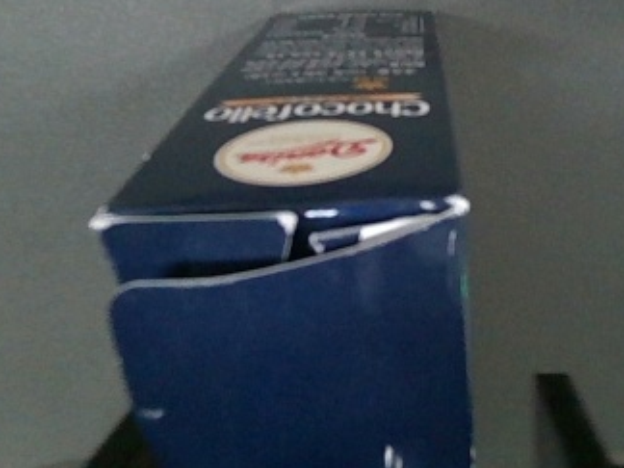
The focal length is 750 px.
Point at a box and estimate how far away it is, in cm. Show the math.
Location: (286, 235)
Opposite edges: (113, 325), (465, 260)
Size in the image = √((465 − 113)² + (325 − 260)²) = 358 px
True size ≈ 4.2 cm
Distance from the camera = focal length × true size / size in the image = 750 × 4.2 / 358 = 8.8 cm
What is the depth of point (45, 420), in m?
0.269
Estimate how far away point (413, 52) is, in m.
0.178
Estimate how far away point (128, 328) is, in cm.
8.8
